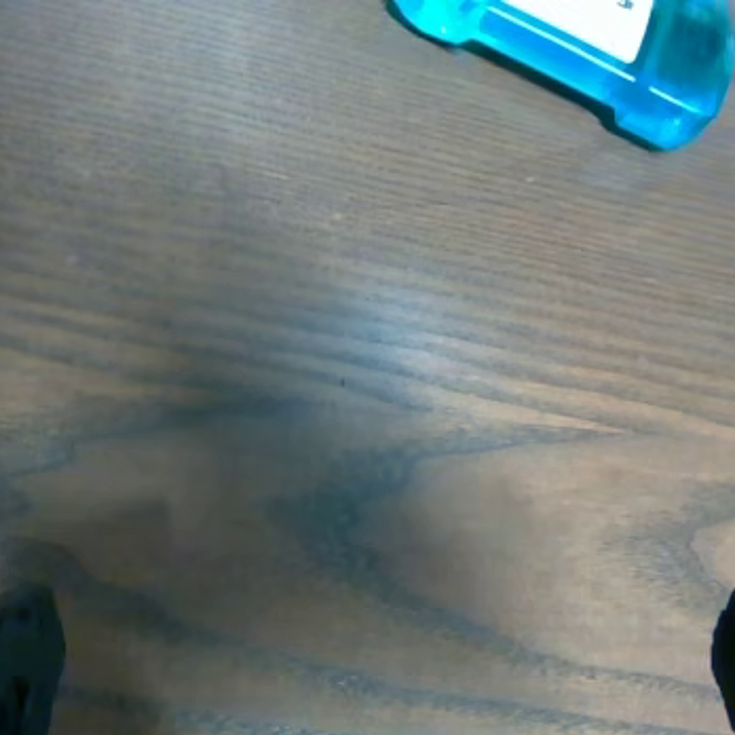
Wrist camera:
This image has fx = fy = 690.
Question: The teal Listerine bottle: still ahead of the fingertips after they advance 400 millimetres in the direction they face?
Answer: no

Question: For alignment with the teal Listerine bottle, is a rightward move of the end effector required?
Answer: yes

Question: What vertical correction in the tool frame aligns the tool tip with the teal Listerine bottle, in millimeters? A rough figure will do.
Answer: 70 up

